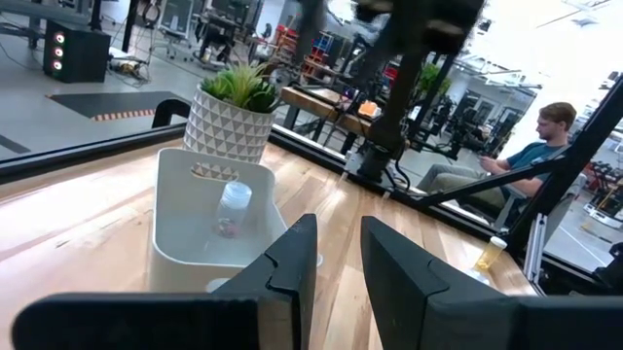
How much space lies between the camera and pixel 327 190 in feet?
2.133

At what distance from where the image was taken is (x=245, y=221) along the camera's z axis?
0.417m

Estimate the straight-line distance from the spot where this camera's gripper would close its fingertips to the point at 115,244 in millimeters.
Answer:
292

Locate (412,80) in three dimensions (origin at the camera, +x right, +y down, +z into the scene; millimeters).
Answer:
(189, -187, 602)

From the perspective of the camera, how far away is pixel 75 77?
9.345 ft

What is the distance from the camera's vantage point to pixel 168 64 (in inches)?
181.89

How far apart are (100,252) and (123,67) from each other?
3878mm

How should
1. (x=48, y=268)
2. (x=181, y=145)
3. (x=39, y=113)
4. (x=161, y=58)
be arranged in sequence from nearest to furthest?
(x=48, y=268) < (x=181, y=145) < (x=39, y=113) < (x=161, y=58)

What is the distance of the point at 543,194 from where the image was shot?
68.5 cm

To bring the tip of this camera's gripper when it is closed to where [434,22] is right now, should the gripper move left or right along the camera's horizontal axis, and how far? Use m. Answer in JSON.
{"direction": "right", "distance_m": 0.091}

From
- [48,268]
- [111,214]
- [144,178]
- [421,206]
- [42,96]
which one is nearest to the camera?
[48,268]

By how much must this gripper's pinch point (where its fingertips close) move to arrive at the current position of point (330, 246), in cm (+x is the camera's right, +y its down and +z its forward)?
(1.4, 8.3, 35.5)

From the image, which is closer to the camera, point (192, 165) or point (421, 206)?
point (192, 165)

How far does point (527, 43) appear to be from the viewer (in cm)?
381.2

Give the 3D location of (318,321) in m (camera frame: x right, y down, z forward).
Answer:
(0.005, 0.149, 0.325)

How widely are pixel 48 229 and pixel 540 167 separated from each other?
84.5 cm

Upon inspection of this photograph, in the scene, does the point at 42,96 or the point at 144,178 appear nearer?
the point at 144,178

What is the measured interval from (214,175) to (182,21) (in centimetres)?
416.8

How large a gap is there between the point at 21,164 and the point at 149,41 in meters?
4.644

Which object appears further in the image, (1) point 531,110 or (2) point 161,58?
(2) point 161,58

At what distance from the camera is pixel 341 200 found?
62.9 cm

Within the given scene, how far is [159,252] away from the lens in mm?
214

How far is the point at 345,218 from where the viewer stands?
563mm

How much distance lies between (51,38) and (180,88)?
1313mm

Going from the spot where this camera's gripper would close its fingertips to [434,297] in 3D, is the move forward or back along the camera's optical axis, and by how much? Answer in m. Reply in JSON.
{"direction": "back", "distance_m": 0.052}

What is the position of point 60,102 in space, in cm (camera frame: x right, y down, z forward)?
(-193.8, -57.4, 238.8)

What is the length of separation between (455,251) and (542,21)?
4.444 meters
